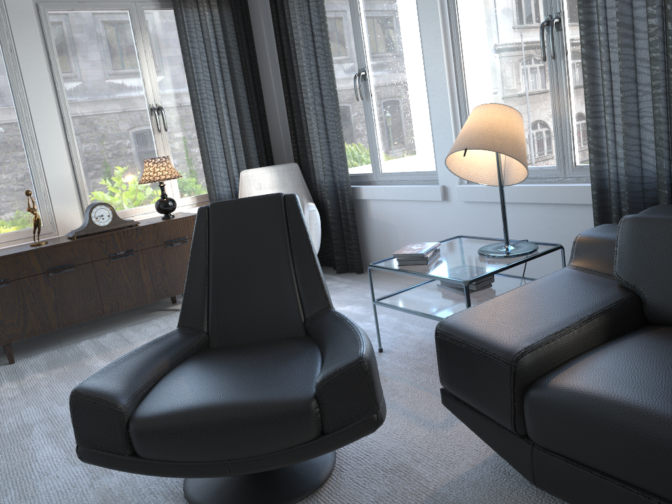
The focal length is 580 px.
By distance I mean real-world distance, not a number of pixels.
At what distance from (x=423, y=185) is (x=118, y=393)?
2.33 metres

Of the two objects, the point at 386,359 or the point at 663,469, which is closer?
the point at 663,469

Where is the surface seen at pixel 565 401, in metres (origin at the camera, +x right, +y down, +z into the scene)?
(0.52, 0.39, 1.33)

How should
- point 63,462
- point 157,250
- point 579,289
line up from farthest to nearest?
point 157,250, point 63,462, point 579,289

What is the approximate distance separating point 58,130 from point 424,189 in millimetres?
2352

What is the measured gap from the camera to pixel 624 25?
220cm

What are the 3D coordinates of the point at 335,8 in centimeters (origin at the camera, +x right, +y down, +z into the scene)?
(0, -148, 390)

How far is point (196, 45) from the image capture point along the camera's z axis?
159 inches

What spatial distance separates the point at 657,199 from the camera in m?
2.30

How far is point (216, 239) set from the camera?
6.78 ft

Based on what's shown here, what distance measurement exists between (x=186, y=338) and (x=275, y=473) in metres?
0.53

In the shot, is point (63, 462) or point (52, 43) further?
point (52, 43)

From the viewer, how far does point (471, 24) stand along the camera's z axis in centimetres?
301

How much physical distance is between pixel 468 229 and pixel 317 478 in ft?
6.21

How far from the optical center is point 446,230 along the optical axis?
11.2ft

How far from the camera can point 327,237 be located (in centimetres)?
434

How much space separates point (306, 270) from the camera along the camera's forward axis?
2006 mm

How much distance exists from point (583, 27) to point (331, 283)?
87.8 inches

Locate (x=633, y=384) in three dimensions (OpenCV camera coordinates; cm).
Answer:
(66, 34, 128)

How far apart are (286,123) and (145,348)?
306cm

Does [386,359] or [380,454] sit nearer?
[380,454]

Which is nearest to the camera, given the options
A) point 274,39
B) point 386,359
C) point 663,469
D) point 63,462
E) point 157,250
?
point 663,469

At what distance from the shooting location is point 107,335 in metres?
3.50
